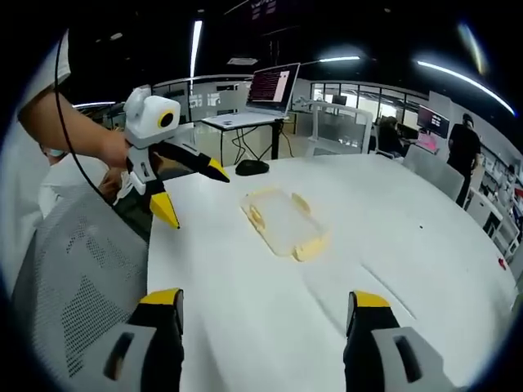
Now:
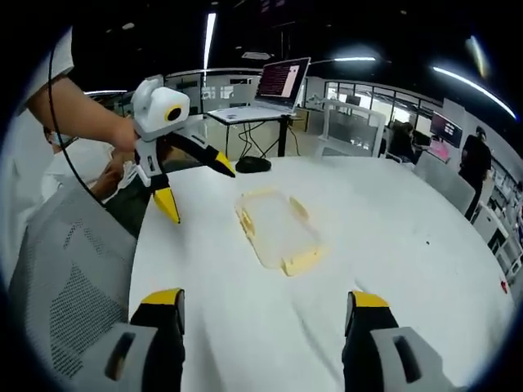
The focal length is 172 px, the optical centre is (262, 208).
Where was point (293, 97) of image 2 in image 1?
[285, 101]
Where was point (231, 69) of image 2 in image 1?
[218, 75]
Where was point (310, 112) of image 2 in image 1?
[298, 114]
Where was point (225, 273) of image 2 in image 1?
[241, 264]
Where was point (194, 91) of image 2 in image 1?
[181, 100]
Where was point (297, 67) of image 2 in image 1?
[287, 72]
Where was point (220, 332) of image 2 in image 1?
[245, 319]
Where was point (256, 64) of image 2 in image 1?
[242, 70]
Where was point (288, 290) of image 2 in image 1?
[302, 274]
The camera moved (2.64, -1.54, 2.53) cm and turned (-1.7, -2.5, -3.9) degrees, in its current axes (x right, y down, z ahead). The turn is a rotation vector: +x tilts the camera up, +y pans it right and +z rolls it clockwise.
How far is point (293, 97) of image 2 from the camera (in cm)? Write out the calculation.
Match in image 1: (285, 101)
Lens distortion: too large to triangulate
Depth ≈ 52.1 cm
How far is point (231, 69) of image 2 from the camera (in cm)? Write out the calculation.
Match in image 1: (218, 75)
Lens distortion: too large to triangulate
Depth ≈ 404.4 cm
